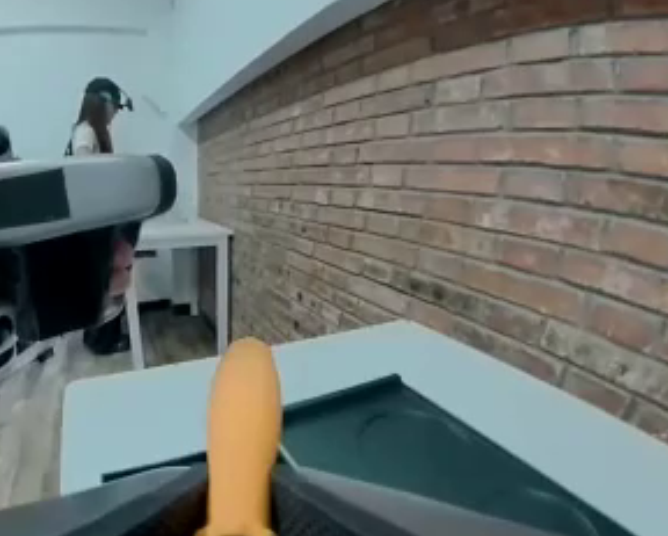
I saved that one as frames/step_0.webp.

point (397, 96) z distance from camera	32.8 inches
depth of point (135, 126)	84.8 inches
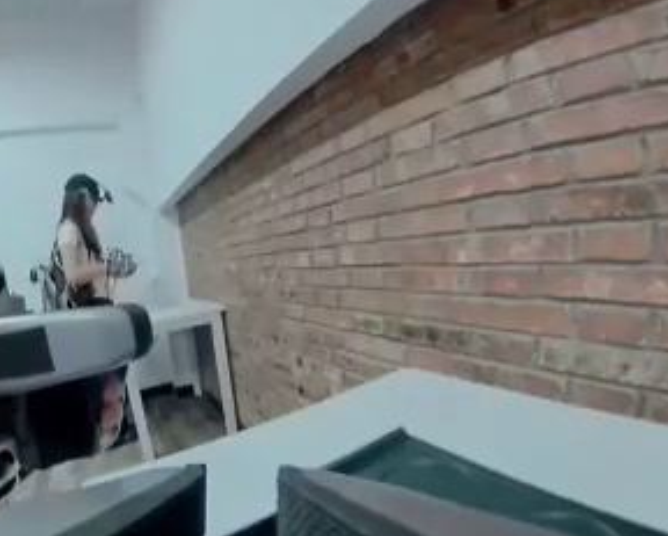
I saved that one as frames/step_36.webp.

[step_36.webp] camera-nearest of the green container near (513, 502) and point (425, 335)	the green container near (513, 502)
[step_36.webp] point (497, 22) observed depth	22.0 inches
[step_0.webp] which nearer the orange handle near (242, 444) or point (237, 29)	the orange handle near (242, 444)
